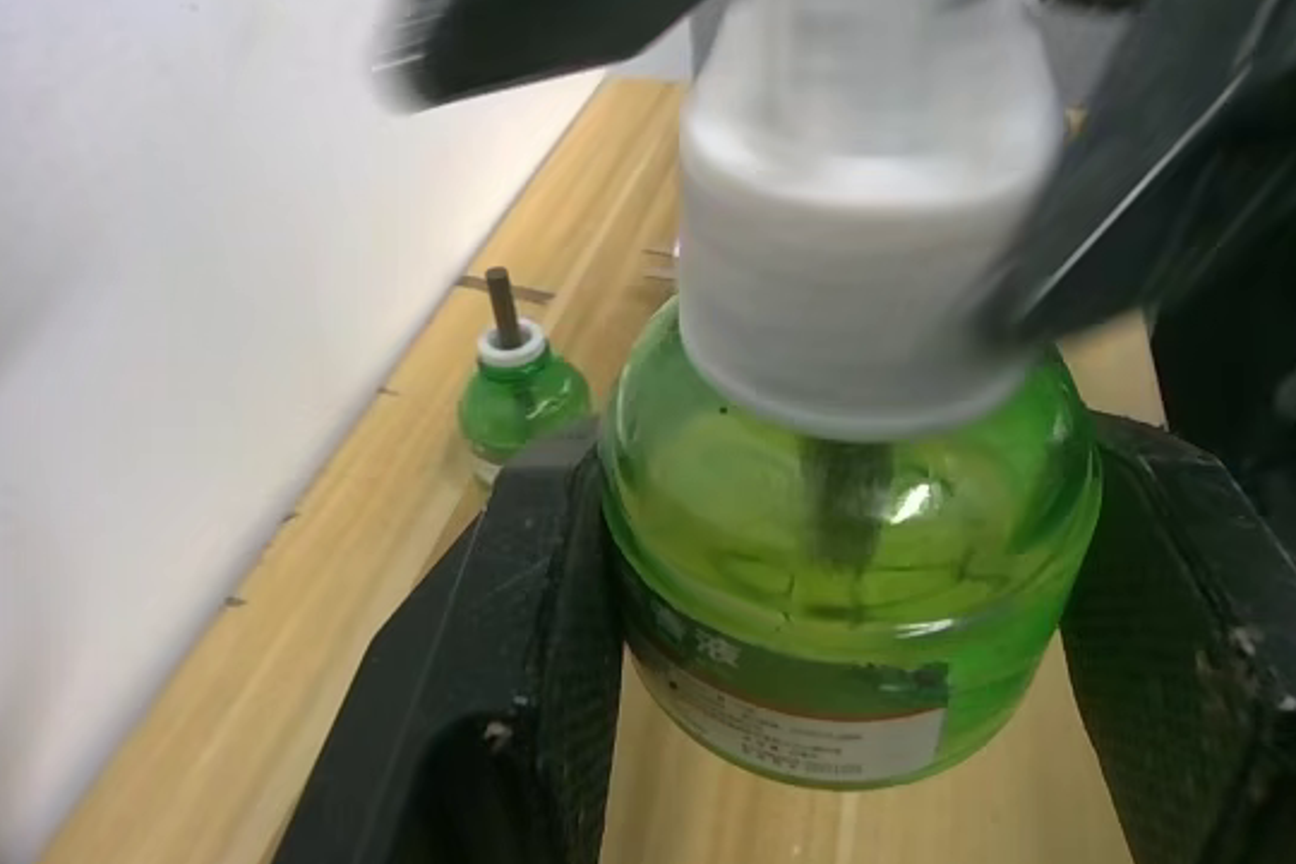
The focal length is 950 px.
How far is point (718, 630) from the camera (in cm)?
6.8
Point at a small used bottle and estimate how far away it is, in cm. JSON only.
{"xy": [514, 402], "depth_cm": 30.4}
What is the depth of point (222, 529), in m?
0.289
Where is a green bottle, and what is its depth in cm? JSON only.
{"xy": [853, 577], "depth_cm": 6.5}
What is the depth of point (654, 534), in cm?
7.1
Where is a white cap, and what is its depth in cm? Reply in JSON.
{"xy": [862, 147], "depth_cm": 5.4}
